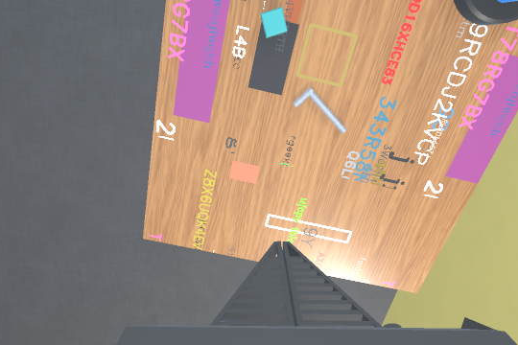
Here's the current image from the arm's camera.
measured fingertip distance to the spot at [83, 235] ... 390 mm
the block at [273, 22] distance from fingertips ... 245 mm
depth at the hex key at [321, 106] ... 333 mm
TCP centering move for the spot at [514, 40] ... Right 262 mm and up 97 mm
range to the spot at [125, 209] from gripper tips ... 332 mm
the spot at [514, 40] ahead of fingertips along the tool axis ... 237 mm
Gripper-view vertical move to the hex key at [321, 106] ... Up
